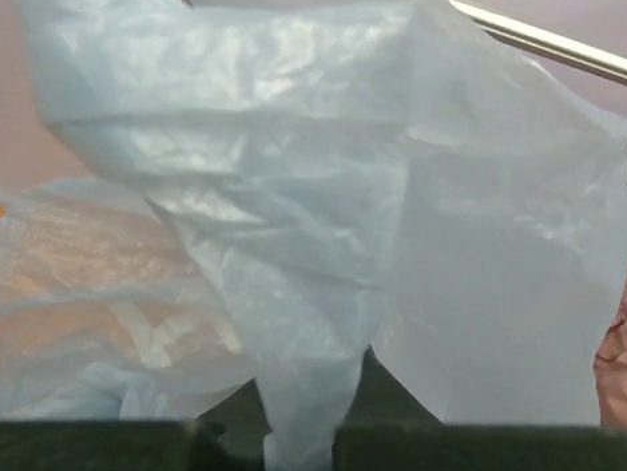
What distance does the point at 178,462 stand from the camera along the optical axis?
3.4 cm

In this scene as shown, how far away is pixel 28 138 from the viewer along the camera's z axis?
815 mm

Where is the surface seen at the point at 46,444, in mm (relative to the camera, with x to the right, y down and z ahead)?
(-15, 12, 34)

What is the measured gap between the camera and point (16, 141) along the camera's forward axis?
822mm

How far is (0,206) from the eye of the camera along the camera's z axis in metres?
0.886

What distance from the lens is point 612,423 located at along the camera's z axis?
0.447m

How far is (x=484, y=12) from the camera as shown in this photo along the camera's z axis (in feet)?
1.255

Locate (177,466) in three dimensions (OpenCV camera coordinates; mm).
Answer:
(-8, 13, 34)

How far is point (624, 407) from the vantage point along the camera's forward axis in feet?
1.441

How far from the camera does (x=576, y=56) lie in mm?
378

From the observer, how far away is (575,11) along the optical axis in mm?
567
